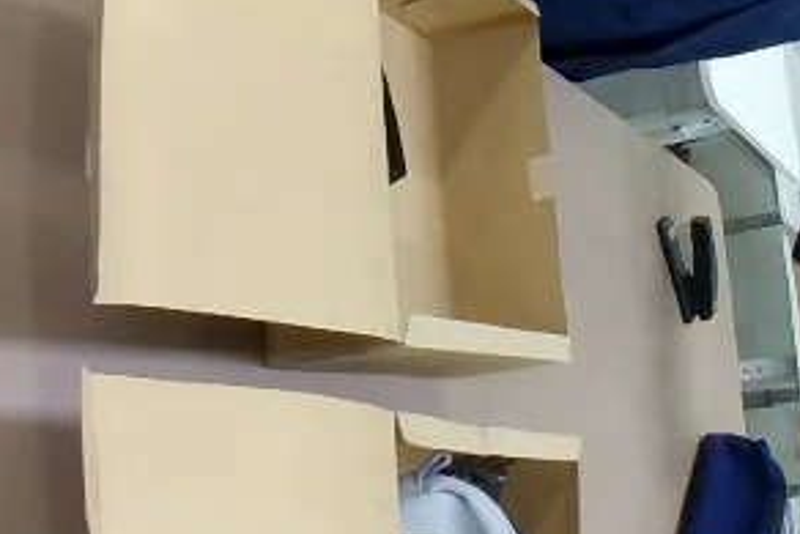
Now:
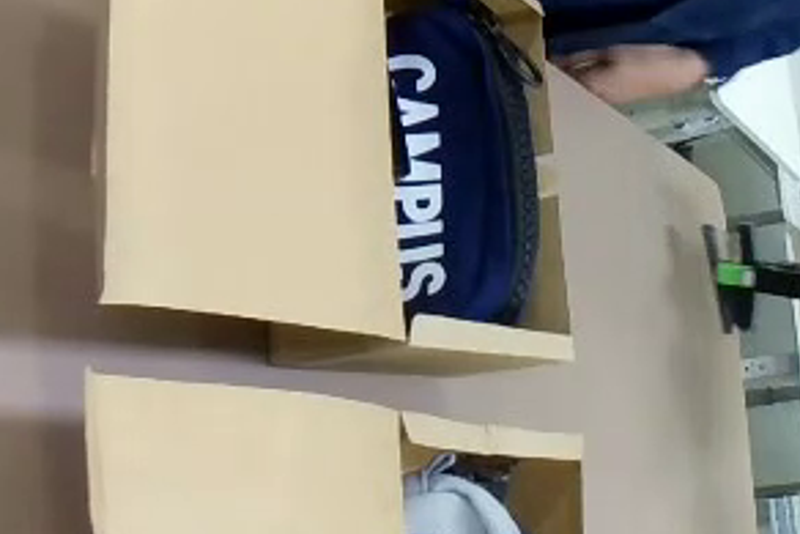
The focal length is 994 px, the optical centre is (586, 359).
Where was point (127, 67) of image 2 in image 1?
[123, 67]
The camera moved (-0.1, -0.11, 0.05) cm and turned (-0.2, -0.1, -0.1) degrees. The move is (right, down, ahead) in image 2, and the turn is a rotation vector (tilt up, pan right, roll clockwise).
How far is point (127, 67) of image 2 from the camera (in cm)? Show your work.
Match in image 1: (123, 67)
Lens distortion: too large to triangulate
Estimated depth ≈ 29.2 cm
